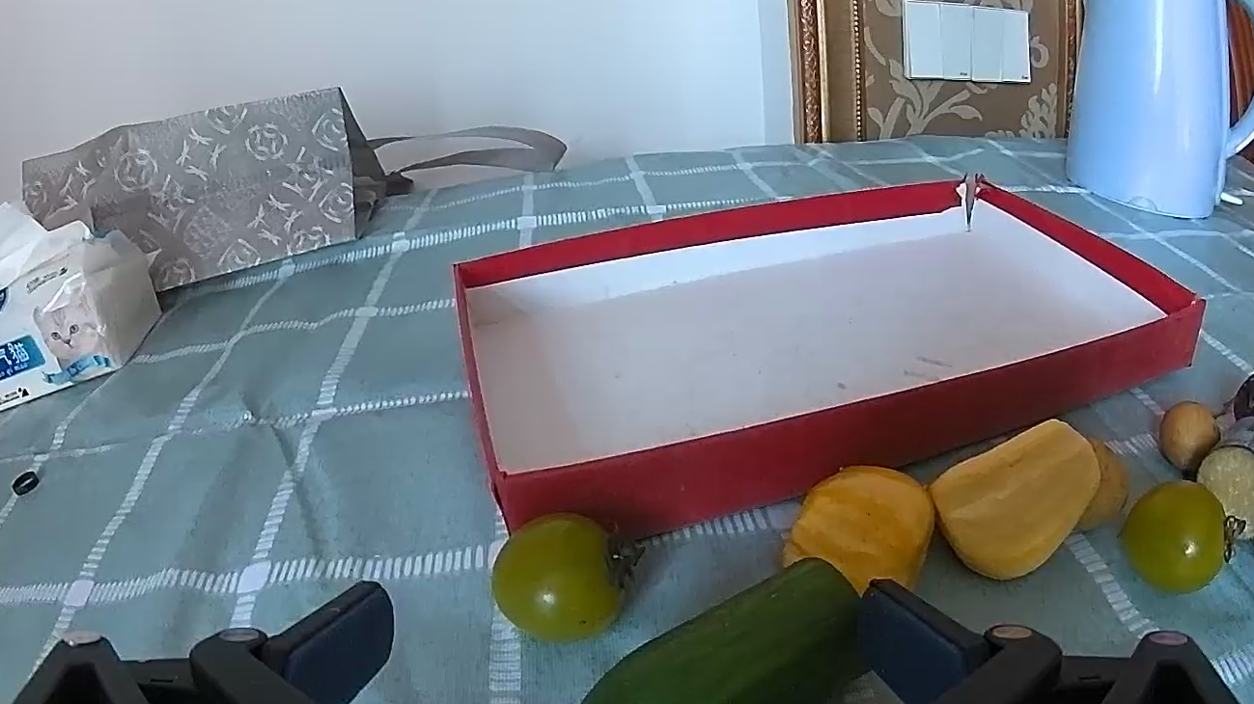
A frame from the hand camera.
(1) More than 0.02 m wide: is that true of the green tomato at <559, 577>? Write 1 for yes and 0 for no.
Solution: 1
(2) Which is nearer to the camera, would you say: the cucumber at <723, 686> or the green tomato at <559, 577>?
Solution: cucumber
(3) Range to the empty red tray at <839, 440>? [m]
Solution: 0.217
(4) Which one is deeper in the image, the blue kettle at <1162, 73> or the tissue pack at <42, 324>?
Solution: blue kettle
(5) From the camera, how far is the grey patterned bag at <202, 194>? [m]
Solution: 0.454
